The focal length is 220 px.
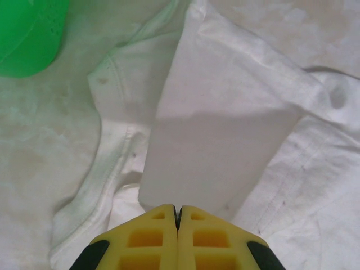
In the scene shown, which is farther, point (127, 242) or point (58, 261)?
point (58, 261)

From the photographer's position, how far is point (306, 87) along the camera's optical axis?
200 mm

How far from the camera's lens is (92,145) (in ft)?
0.627

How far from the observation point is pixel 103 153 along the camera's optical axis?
191 mm

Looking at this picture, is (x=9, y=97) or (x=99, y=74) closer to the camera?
(x=99, y=74)

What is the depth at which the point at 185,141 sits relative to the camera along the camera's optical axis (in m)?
0.198

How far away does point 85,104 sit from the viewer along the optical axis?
0.193 m

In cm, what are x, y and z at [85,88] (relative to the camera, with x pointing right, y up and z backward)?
(-8.0, 4.2, -19.3)

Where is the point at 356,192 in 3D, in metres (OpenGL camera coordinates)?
(0.167, -0.051, -0.203)

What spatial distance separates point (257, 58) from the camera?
19.7cm

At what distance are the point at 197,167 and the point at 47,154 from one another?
13.1 cm

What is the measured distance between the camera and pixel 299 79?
19.9 cm

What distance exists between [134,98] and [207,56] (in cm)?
7.6

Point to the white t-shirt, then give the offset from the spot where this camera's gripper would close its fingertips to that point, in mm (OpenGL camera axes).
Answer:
[225, 112], offset (44, 56, -107)

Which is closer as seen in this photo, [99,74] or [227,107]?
[99,74]

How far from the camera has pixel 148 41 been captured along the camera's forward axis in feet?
0.652

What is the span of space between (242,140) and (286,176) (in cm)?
5.2

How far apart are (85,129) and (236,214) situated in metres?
0.152
